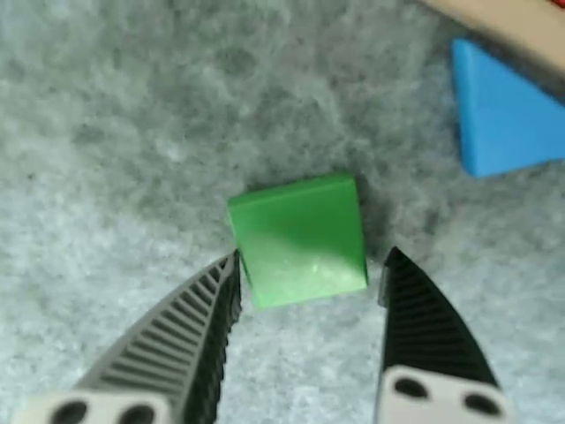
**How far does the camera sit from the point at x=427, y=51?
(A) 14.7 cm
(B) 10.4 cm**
(B)

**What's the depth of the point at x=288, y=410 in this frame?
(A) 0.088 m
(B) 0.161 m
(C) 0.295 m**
(B)

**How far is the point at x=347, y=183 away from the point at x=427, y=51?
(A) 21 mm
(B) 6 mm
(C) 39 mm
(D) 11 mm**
(C)

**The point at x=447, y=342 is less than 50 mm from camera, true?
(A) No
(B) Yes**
(A)

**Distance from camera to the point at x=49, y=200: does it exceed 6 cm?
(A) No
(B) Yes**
(B)

